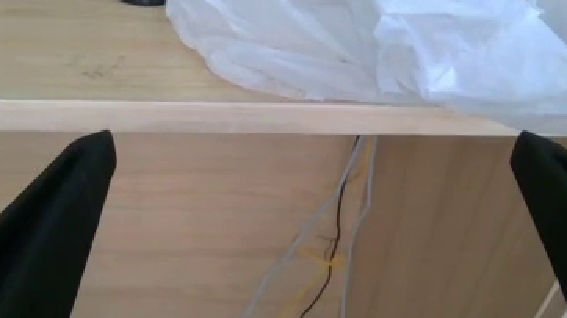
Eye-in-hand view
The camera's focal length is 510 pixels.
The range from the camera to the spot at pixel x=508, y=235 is 18.3 in.
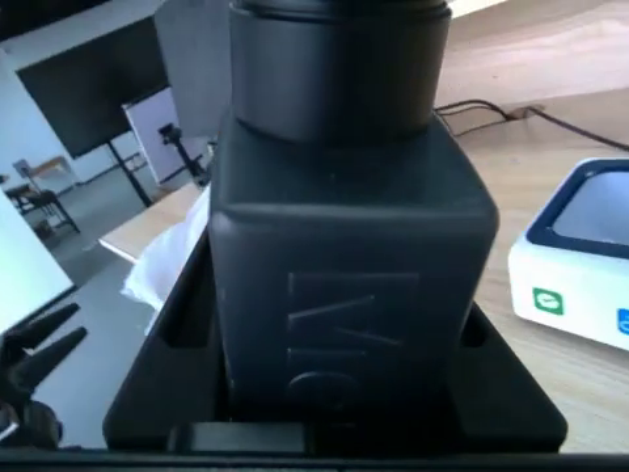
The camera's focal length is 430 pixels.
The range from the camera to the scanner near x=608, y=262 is 9.8 in.
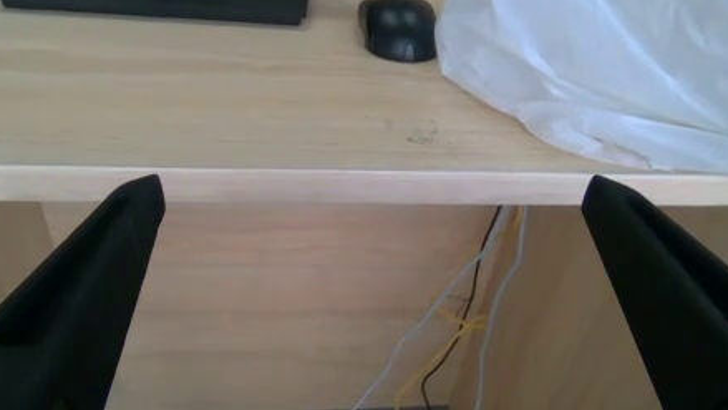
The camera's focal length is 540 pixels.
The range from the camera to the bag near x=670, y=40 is 9.8 in.
